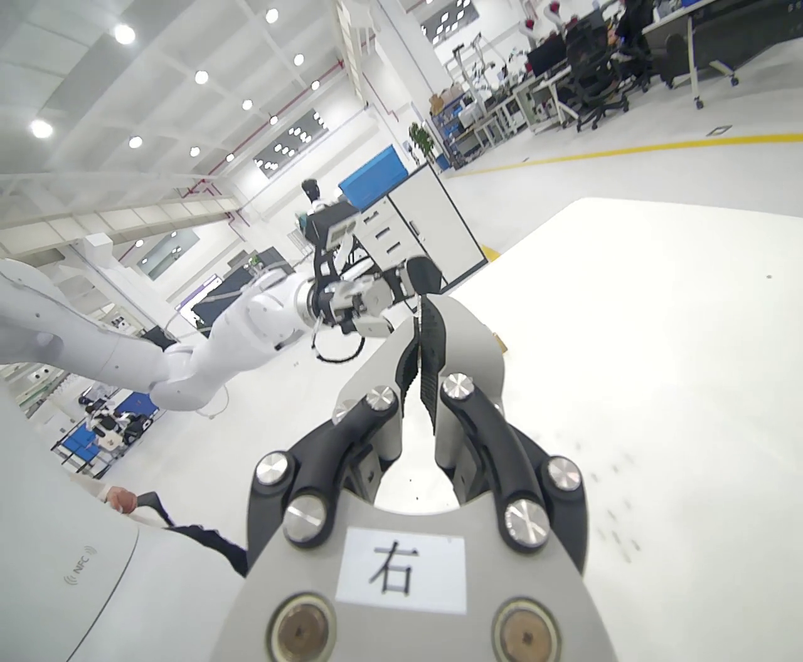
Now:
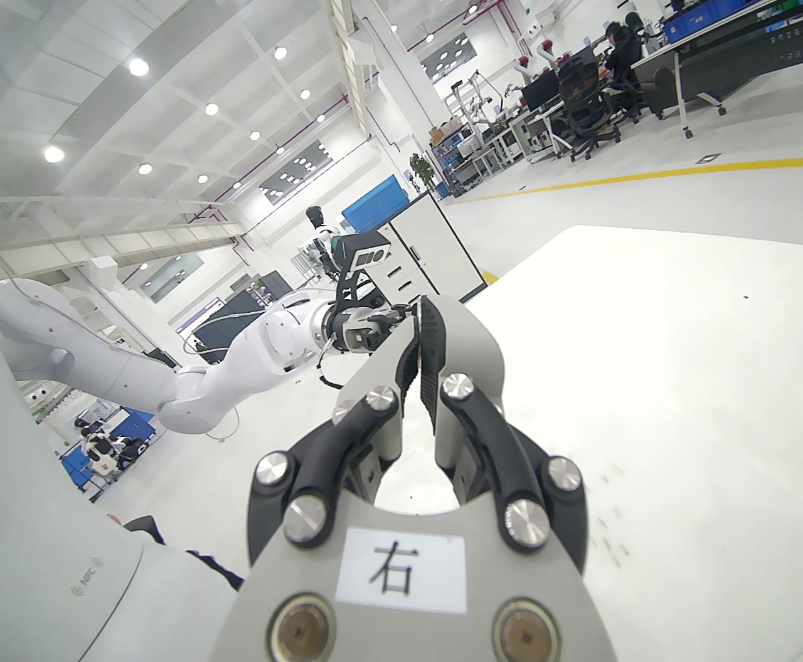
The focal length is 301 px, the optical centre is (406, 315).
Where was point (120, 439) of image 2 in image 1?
[125, 415]
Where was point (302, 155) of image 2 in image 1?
[296, 125]
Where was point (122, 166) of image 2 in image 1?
[112, 139]
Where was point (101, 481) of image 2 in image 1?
[108, 457]
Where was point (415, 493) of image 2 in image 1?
[415, 476]
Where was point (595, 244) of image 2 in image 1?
[606, 217]
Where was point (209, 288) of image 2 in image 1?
[206, 264]
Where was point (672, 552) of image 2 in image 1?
[685, 548]
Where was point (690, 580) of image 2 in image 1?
[704, 578]
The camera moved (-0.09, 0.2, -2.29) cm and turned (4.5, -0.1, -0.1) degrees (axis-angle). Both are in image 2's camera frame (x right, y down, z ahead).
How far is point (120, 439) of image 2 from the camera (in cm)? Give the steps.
Same point in image 1: (125, 415)
Lens distortion: too large to triangulate
Depth by eye ≈ 480.0 cm
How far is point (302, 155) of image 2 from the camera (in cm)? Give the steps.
Same point in image 1: (296, 125)
Lens distortion: small
With the camera's turn undone = (296, 125) rotated by (-4.5, 0.1, 0.1) degrees = (302, 156)
Parallax in y = 156 - 155 = 1 px, too small to triangulate
Depth by eye ≈ 624.2 cm
